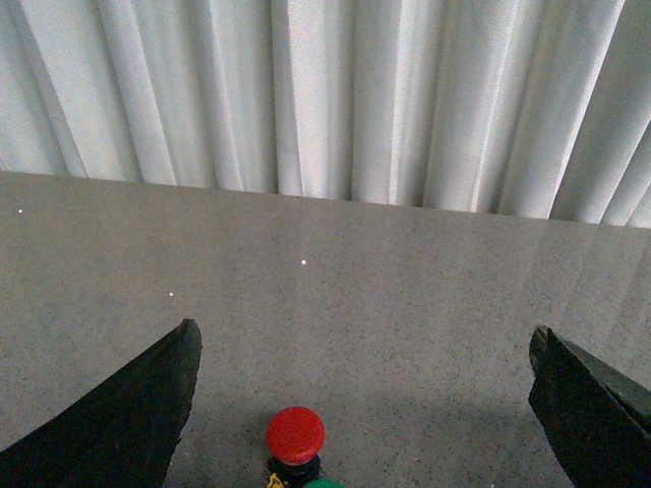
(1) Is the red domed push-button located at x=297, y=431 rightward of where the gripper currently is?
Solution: No.
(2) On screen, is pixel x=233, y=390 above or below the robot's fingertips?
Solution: Below.
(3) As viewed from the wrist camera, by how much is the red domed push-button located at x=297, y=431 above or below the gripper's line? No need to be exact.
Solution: Down: 163 millimetres.
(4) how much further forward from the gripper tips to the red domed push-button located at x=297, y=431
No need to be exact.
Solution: 91 millimetres.
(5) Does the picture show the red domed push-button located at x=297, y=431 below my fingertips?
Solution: Yes.
